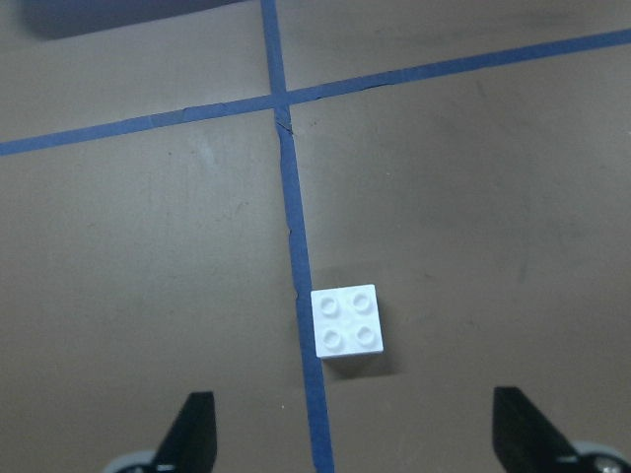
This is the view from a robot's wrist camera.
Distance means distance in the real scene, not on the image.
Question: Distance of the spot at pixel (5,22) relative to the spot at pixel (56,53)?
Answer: roughly 2.3 inches

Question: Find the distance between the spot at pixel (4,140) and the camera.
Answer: roughly 12.0 inches

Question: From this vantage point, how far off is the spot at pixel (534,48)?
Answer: roughly 10.8 inches

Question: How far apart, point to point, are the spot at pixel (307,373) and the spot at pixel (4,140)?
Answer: roughly 10.0 inches

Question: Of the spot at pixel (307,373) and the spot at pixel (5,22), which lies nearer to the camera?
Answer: the spot at pixel (307,373)

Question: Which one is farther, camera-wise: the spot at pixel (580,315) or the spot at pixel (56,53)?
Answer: the spot at pixel (56,53)

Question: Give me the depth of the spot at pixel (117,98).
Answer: roughly 11.9 inches

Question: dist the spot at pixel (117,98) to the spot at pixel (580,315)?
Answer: roughly 11.9 inches

